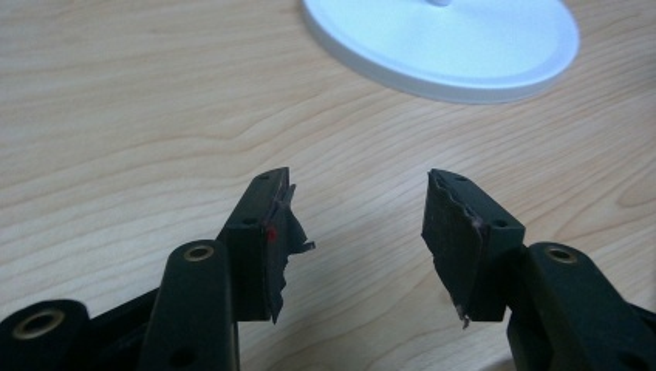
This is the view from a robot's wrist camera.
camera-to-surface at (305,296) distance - 13.5 centimetres
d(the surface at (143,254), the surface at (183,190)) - 3.3 centimetres
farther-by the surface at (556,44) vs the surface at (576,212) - 6.5 centimetres
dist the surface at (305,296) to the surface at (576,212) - 14.3 centimetres
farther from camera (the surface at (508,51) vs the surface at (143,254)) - the surface at (508,51)
